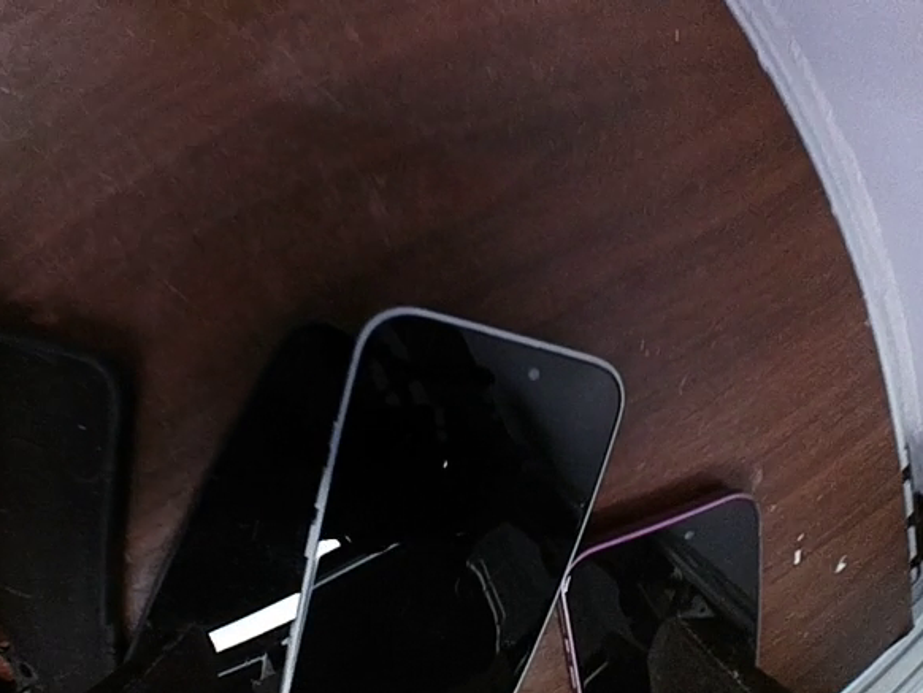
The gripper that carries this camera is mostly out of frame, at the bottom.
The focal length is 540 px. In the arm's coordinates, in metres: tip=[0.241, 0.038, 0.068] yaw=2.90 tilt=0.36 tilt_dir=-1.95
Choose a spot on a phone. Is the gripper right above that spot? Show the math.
Phone: pixel (476, 428)
Where the gripper would land: (422, 571)
Gap right in the image ≈ 0.014 m
Gap up in the image ≈ 0.039 m
Image right, in the arm's axes = (cos(yaw), sin(yaw)) = (cos(2.90), sin(2.90)) = (-0.971, 0.239)
Image up, in the arm's axes = (-sin(yaw), cos(yaw)) = (-0.239, -0.971)
Move = gap right * image right + gap up * image up = 0.014 * (-0.971, 0.239) + 0.039 * (-0.239, -0.971) = (-0.023, -0.035) m
Target = tip + move = (0.241, 0.038) + (-0.023, -0.035) = (0.218, 0.003) m
Length of the move = sqrt((-0.023)^2 + (-0.035)^2) = 0.042 m
Lined up (within 0.02 m)? 0.042 >= 0.02, so no
